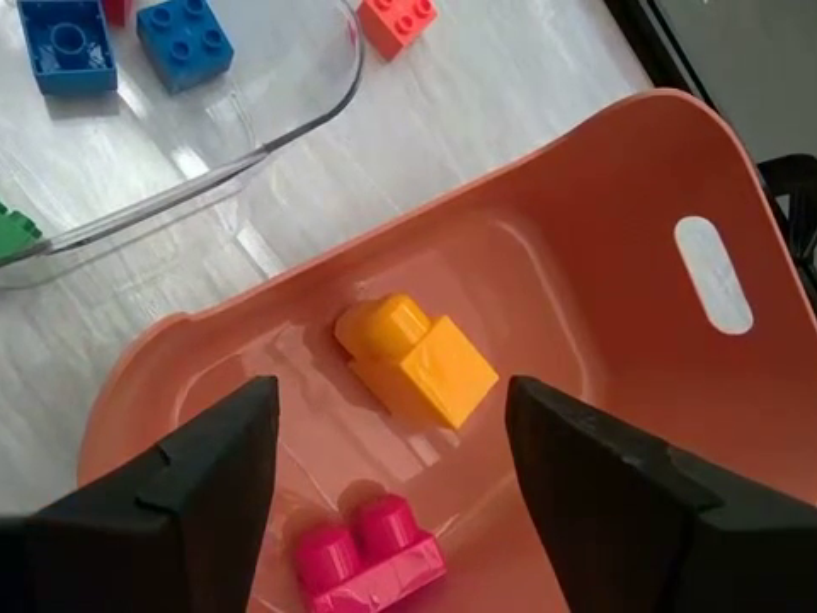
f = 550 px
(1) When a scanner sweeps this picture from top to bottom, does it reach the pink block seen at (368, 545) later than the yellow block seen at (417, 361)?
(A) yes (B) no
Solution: (A) yes
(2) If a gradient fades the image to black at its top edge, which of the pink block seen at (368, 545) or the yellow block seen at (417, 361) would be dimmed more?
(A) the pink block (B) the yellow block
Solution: (B) the yellow block
